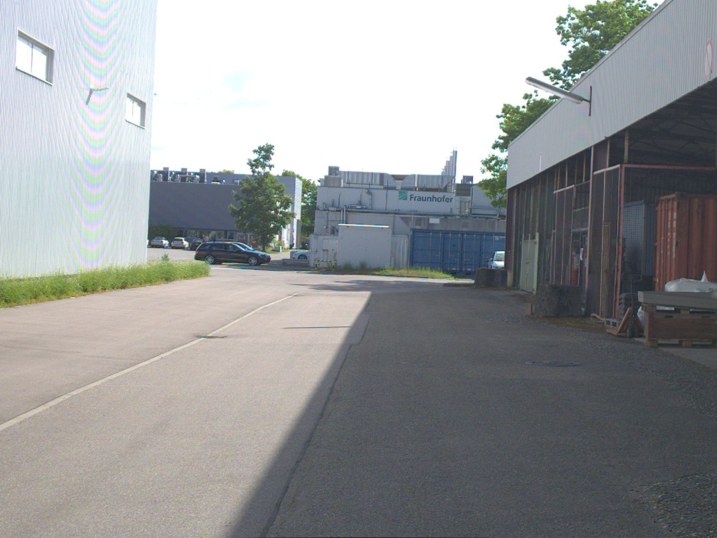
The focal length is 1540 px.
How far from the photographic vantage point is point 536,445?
39.1 ft

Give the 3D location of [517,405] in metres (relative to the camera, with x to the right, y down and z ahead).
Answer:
(1.55, 1.32, 14.94)

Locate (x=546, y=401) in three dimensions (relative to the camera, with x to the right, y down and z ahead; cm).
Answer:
(189, 132, 1548)

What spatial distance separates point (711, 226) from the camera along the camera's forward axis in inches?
1105

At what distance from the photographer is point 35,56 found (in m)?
40.7

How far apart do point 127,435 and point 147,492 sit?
9.61 ft

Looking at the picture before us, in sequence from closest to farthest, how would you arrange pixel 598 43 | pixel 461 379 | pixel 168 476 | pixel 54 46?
pixel 168 476
pixel 461 379
pixel 54 46
pixel 598 43

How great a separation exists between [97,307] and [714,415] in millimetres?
19270

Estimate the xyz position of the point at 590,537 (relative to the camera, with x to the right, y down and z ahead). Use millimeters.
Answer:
(1237, 1421, 8184)

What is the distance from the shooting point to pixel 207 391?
51.9ft

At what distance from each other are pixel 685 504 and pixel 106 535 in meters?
3.56

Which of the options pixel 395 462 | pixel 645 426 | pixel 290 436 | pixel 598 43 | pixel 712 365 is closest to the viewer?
pixel 395 462

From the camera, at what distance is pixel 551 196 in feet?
167

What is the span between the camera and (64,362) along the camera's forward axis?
742 inches

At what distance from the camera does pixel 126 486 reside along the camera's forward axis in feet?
31.8

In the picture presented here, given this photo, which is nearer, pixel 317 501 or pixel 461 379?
pixel 317 501

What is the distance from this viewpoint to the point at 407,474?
33.9 feet

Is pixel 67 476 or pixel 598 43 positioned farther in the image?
pixel 598 43

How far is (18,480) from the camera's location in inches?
391

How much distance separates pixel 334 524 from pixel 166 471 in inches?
86.0

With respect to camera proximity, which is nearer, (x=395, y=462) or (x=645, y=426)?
(x=395, y=462)

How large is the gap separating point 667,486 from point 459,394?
5886 millimetres

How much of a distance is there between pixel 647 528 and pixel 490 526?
88 cm
